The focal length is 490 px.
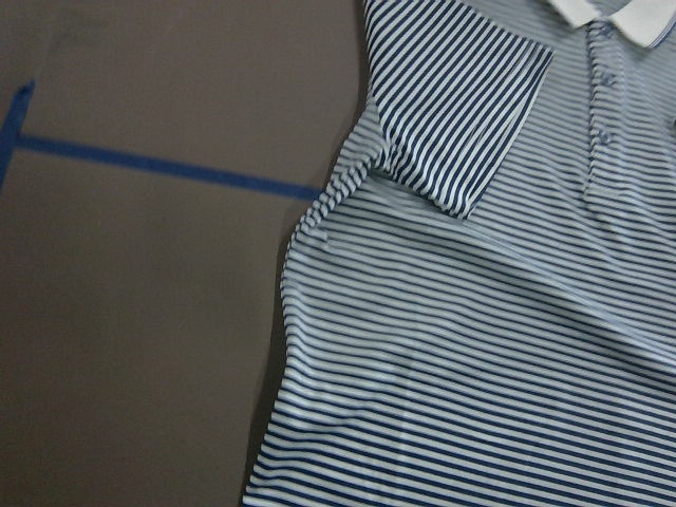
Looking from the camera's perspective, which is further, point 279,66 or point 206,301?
point 279,66

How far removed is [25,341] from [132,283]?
57 mm

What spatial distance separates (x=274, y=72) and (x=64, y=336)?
0.188 m

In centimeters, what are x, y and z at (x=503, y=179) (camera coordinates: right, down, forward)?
(11.1, -5.2, 33.1)

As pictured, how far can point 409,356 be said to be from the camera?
0.286 metres

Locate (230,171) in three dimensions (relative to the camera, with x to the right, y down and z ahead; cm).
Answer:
(-6.2, -4.8, 28.1)

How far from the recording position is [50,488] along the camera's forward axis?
232 millimetres

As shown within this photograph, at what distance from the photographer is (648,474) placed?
11.87 inches

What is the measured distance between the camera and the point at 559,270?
32.5 cm

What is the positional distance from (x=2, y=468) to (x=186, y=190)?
161mm

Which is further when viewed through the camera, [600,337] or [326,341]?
[600,337]

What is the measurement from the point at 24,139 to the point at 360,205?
0.618 feet

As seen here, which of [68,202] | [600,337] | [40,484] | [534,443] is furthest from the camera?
[600,337]

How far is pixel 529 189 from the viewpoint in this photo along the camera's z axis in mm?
336

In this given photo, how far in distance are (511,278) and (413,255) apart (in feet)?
0.216

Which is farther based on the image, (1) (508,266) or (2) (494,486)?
(1) (508,266)

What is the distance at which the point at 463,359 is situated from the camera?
29.3cm

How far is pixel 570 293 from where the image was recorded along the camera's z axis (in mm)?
320

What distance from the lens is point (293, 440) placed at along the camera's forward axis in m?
0.260

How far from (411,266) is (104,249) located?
0.174 m

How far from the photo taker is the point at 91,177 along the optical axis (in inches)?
10.47

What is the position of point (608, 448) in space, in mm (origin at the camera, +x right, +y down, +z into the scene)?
(166, 118, 300)

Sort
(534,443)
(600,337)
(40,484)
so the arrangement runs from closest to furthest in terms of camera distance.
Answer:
(40,484) → (534,443) → (600,337)
